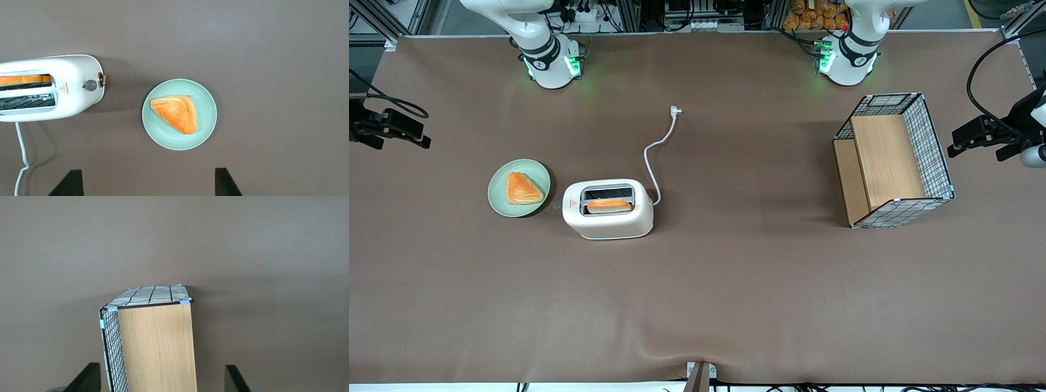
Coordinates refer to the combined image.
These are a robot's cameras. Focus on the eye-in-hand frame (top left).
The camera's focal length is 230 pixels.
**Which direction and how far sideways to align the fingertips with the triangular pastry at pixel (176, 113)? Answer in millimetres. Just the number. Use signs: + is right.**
36

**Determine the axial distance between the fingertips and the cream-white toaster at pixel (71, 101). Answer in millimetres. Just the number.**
307

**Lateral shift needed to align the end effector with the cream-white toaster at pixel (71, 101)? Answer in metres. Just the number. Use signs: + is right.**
-0.184

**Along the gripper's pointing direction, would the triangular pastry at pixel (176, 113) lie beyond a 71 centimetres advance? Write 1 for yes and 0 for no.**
0

